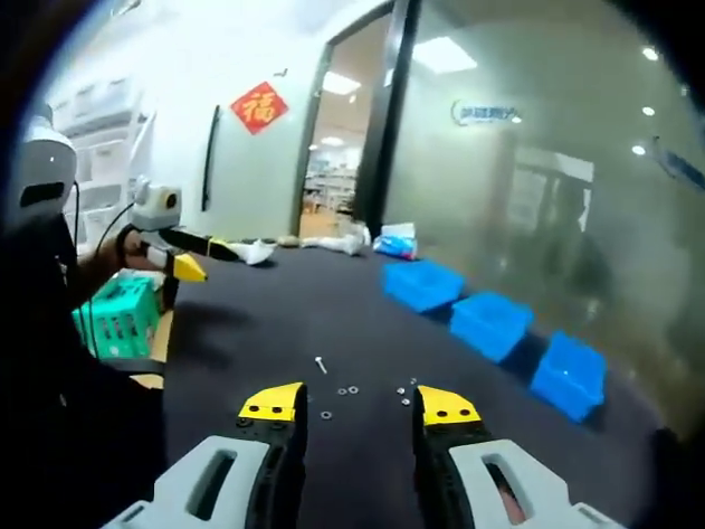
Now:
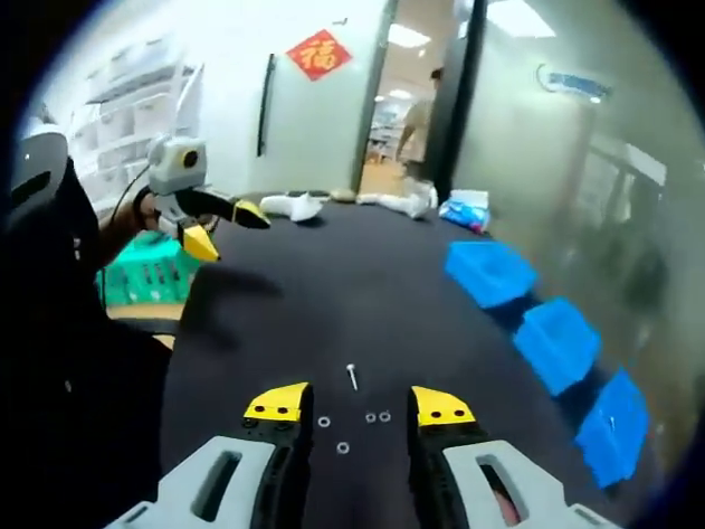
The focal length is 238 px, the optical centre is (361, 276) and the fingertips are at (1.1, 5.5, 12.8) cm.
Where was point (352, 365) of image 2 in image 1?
[319, 358]
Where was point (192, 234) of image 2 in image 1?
[183, 259]
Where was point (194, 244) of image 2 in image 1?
[185, 267]
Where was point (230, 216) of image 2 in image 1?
[205, 251]
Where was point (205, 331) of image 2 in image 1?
[191, 353]
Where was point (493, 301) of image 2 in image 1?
[428, 305]
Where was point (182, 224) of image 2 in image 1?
[172, 252]
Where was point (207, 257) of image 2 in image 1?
[196, 279]
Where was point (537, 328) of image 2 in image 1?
[468, 314]
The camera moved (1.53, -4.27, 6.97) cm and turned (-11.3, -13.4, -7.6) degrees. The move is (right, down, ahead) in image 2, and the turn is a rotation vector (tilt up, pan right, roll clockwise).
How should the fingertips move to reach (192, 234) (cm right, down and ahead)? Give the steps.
In image 1: (183, 259)
Lens distortion: too large to triangulate
Depth: about 18.6 cm
Right of the camera: about -16.5 cm
Down from the camera: about -4.1 cm
From the fingertips = (right, down, depth) - fingertips = (-16.5, -4.1, 18.6) - (1.1, 5.5, 12.8) = (-17.6, -9.6, 5.8) cm
Is that point where the fingertips would close? no
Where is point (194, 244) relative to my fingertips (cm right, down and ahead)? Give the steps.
In image 1: (185, 267)
Lens distortion: too large to triangulate
Depth: about 18.8 cm
Right of the camera: about -16.2 cm
Down from the camera: about -3.1 cm
From the fingertips = (right, down, depth) - fingertips = (-16.2, -3.1, 18.8) - (1.1, 5.5, 12.8) = (-17.3, -8.6, 6.0) cm
Is that point where the fingertips would close? no
